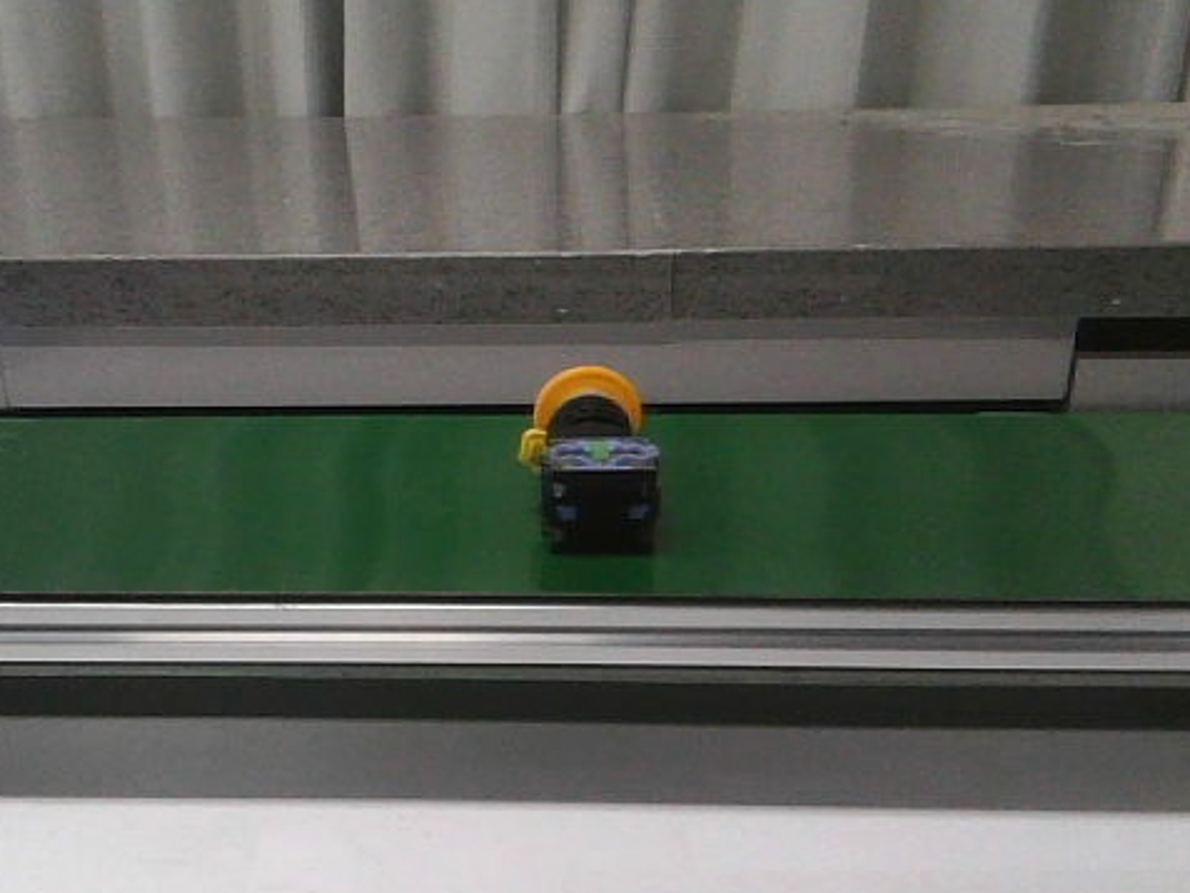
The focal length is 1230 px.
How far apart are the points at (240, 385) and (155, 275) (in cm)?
7.7
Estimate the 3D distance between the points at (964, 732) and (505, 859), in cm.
16.4
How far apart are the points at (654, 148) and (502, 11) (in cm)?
19.9
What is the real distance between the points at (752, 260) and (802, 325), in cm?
5.4
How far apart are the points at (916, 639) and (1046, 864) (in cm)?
7.1
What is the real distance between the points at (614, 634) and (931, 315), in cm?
39.0
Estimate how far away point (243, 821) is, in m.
0.371
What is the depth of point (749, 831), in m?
0.363
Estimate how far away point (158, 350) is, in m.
0.689
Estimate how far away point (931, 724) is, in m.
0.411
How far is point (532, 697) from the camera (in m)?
0.430
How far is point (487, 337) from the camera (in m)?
0.684
